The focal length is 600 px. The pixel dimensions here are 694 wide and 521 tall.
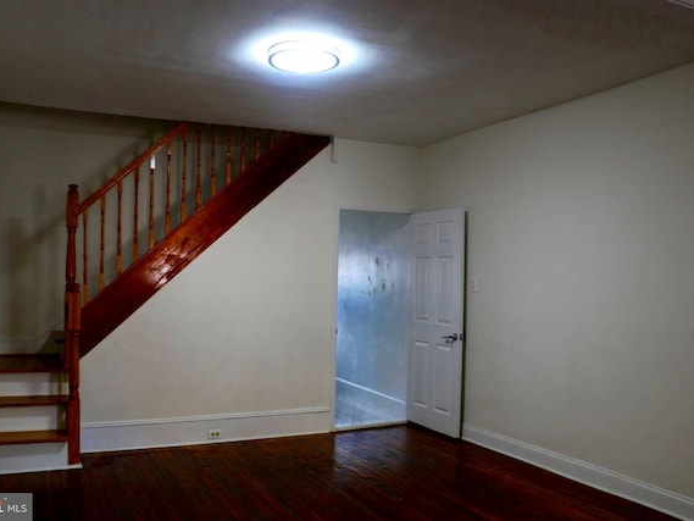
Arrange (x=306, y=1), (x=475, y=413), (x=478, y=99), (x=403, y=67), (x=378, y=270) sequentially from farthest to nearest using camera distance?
1. (x=378, y=270)
2. (x=475, y=413)
3. (x=478, y=99)
4. (x=403, y=67)
5. (x=306, y=1)

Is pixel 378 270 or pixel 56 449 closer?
pixel 56 449

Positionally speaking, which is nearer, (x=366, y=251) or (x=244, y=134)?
(x=244, y=134)

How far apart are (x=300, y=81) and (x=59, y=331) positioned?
3130 mm

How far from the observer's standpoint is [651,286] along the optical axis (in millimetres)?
3797

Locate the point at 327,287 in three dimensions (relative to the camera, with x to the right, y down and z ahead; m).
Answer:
(-0.18, 0.25, 5.62)

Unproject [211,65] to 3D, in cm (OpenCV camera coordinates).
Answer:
(-83, -119, 369)

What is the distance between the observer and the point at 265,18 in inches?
118

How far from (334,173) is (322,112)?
949mm

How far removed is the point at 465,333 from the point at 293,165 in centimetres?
215

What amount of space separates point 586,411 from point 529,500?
29.5 inches

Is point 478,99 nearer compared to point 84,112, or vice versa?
point 478,99

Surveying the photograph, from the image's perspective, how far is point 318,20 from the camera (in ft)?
9.85

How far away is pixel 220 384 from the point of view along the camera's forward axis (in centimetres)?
515

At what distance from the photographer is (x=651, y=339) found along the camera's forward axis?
3785 mm

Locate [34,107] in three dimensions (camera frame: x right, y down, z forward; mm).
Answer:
(-2692, -1314, 5167)

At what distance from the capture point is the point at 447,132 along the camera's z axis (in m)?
5.40

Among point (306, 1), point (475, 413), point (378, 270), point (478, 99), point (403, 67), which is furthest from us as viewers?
point (378, 270)

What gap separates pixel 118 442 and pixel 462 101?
372 centimetres

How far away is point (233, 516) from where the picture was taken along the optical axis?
11.6ft

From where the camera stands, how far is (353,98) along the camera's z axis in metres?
4.35

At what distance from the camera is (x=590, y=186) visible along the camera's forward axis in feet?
13.9

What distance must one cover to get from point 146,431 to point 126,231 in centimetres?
180
